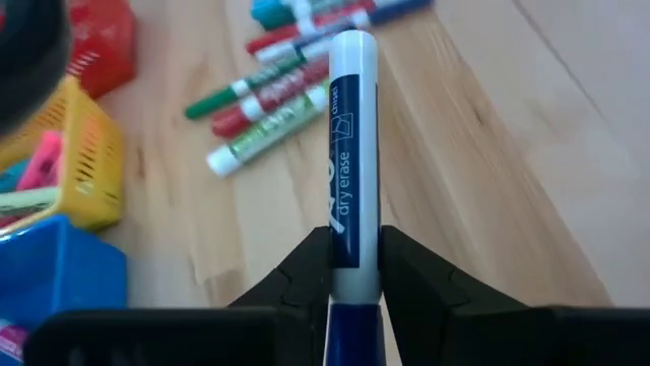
* **which farther the blue dry-erase marker @ 351,162 or the spot at 440,54:** the spot at 440,54
* **camera range to the spot at 295,229:** 20.7cm
* **the spot at 425,195 → the blue dry-erase marker @ 351,162 length:** 9.8cm
